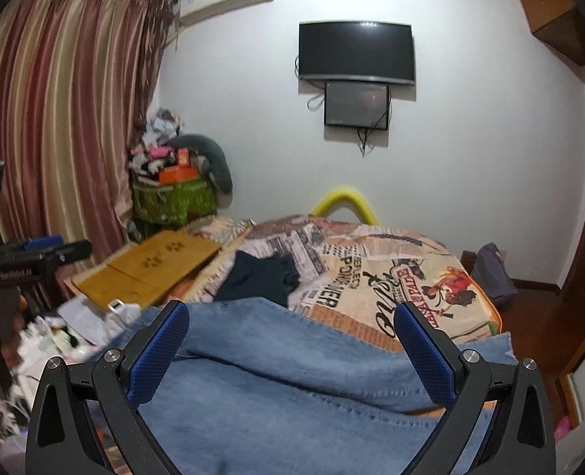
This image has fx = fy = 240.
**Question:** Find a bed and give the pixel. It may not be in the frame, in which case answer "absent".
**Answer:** (448,291)

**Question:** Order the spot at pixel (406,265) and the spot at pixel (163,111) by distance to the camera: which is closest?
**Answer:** the spot at pixel (406,265)

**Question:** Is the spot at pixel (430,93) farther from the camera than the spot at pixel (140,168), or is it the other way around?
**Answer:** the spot at pixel (140,168)

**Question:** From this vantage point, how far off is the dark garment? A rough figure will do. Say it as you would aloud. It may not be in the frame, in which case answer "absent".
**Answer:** sixty-six centimetres

